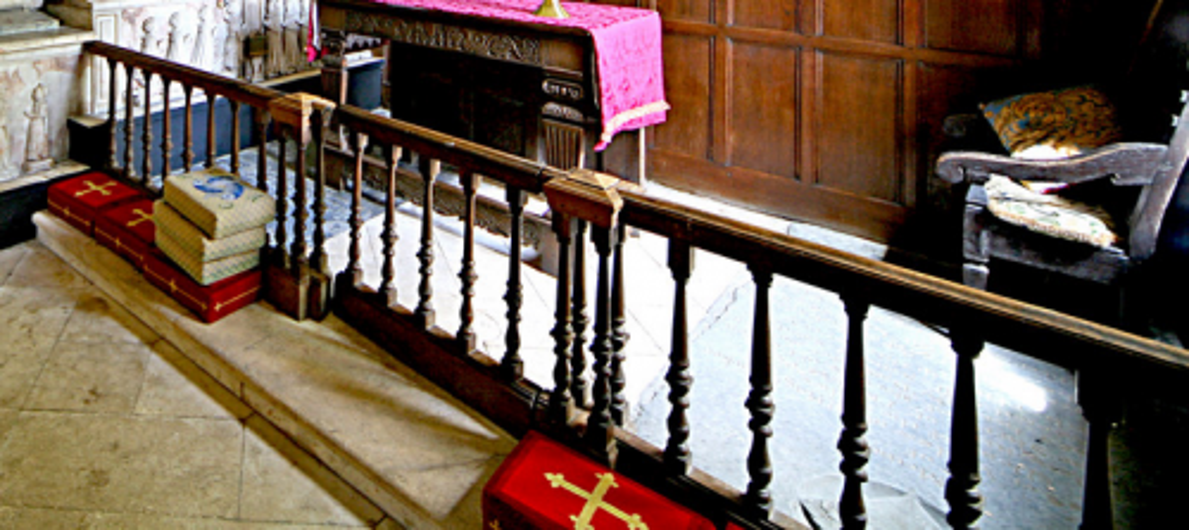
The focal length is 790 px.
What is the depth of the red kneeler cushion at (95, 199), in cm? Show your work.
Edge pixels: (47, 207), (143, 195)
Physical size: about 41.5 cm
Apparent size = sqrt((143 - 47)^2 + (207 - 195)^2) = 97 px
Depth = focal length * physical size / apparent size = 790 * 41.5 / 97 = 338.0 cm
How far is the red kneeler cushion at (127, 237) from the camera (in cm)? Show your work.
Edge pixels: (137, 200), (137, 267)
Physical size: about 26.7 cm
Apparent size = 267 - 200 = 67 px
Depth = focal length * physical size / apparent size = 790 * 26.7 / 67 = 314.8 cm
